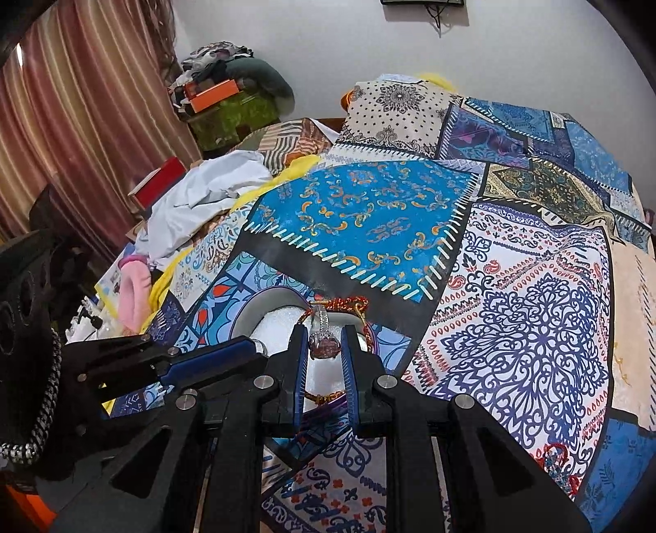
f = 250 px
### If I'm looking through this camera, how far away is the spot at [293, 460]?
Approximately 0.122 m.

### For my depth test, please say which of the spot at [248, 246] and the spot at [125, 324] is the farther object.
The spot at [125, 324].

### Checking: how far is the spot at [528, 230] from my camera right now?
Approximately 0.182 m.

### distance from camera to the spot at [453, 106]?
Approximately 0.414 m.

### Please estimate how far the spot at [453, 106] lies from the spot at [125, 324].
Approximately 0.918 m.

